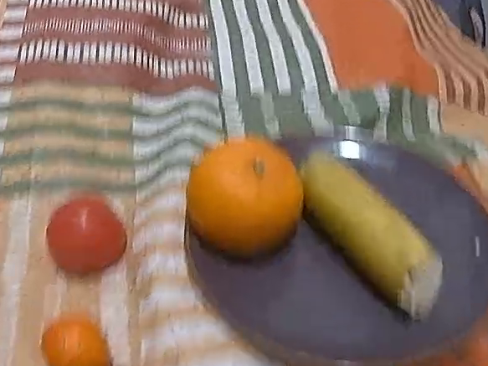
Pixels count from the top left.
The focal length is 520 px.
After trading the spots of the large round orange at (246,195) and the red tomato at (84,233), which way would the red tomato at (84,233) have moved in the picture, left or right?
Right.

If the image were flipped vertically, which would be further left, the red tomato at (84,233) or the large round orange at (246,195)?
The red tomato.

